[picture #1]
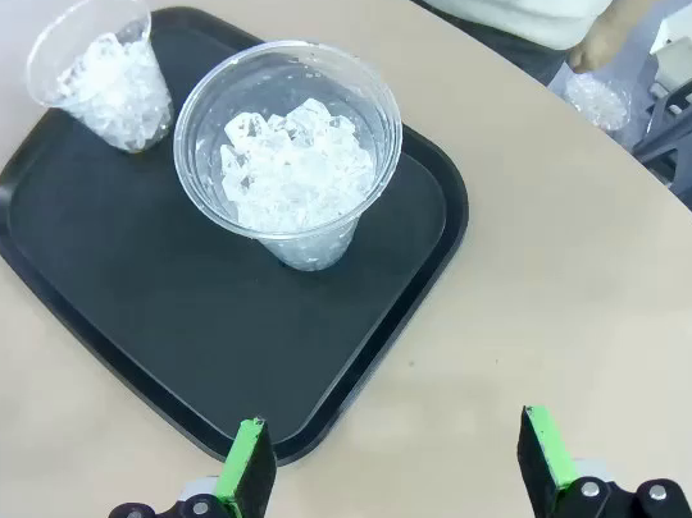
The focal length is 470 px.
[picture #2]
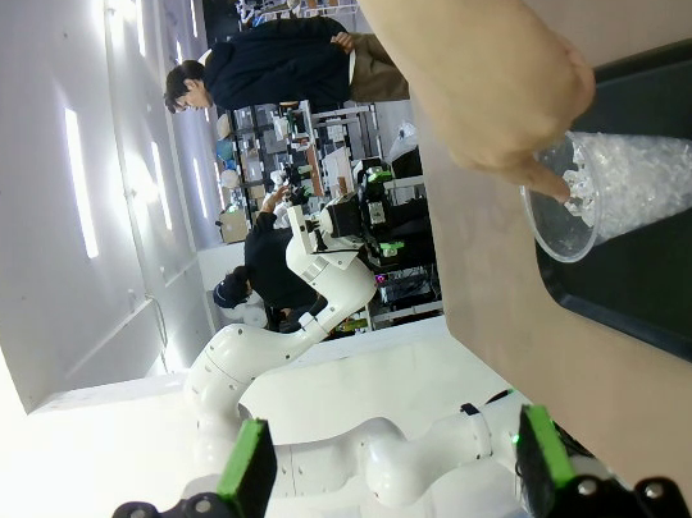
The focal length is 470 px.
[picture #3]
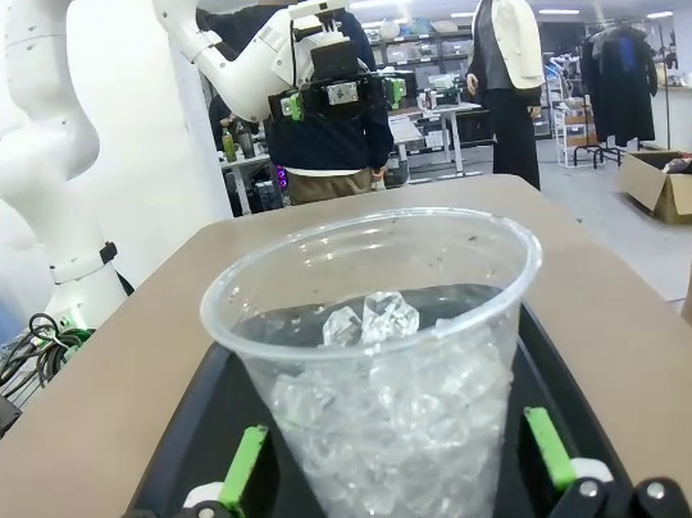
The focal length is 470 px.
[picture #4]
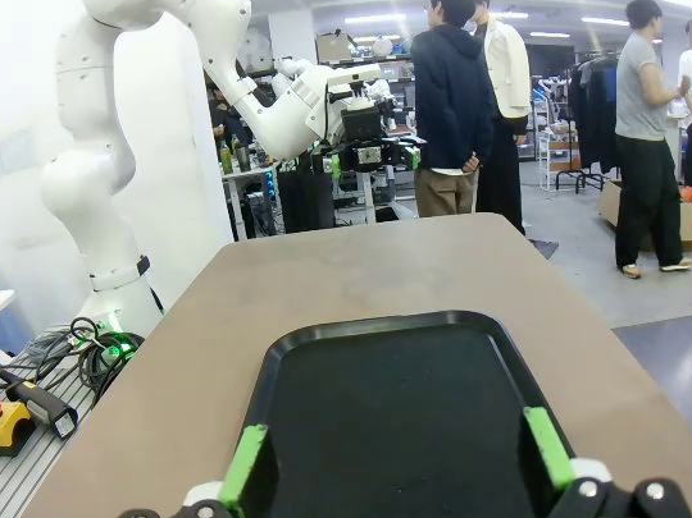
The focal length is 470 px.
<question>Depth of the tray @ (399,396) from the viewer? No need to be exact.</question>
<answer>16 inches.</answer>
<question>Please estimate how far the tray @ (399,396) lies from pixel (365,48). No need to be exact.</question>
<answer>208 inches.</answer>
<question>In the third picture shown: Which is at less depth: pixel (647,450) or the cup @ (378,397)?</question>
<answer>The cup @ (378,397).</answer>
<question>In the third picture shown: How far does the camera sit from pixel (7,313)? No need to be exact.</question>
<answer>76 inches.</answer>
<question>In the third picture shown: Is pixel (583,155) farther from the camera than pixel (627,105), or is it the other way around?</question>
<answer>Pixel (583,155).</answer>
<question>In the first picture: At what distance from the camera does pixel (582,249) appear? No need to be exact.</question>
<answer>12 inches.</answer>
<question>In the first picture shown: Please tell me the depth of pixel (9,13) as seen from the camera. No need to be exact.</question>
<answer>17 inches.</answer>
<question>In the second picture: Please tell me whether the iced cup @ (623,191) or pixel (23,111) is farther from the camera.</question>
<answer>Pixel (23,111).</answer>
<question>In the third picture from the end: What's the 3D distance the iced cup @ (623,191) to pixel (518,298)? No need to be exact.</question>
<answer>22 inches.</answer>
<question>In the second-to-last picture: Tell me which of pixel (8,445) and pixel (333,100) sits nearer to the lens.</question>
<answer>Pixel (8,445).</answer>
